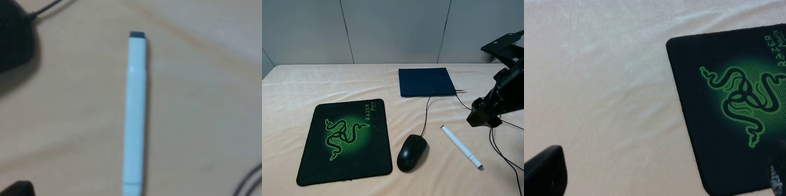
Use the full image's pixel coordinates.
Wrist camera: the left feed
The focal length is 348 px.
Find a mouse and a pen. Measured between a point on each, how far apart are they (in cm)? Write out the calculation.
Mouse: pixel (0, 32), depth ≈ 25.2 cm
Pen: pixel (134, 132), depth ≈ 26.7 cm
Gap in the image plane ≈ 11.9 cm
Depth gap = 26.7 - 25.2 = 1.5 cm
Straight-line distance = sqrt(gap in the image plane^2 + depth gap^2) = sqrt(11.9^2 + 1.5^2) = 12.0 cm
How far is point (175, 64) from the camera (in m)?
0.27
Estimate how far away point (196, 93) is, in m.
0.28
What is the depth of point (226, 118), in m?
0.28
